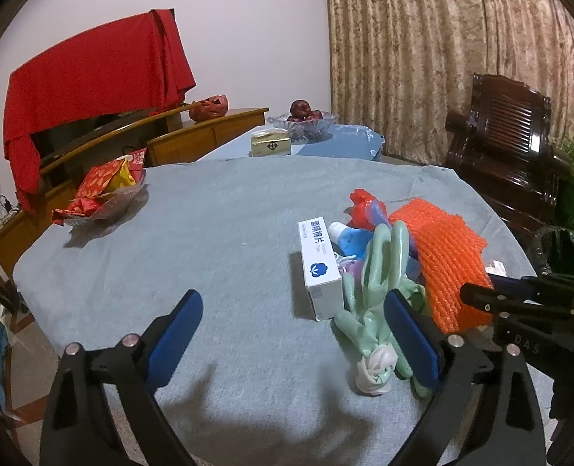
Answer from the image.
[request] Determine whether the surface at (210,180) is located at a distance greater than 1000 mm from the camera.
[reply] No
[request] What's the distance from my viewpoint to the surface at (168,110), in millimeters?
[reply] Approx. 1028 mm
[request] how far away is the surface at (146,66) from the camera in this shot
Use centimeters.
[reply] Approx. 87.9 cm
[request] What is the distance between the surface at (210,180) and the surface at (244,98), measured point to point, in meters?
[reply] Approx. 1.471 m
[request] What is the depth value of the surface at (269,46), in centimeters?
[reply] Approx. 157.2 cm
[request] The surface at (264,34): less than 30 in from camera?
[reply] No
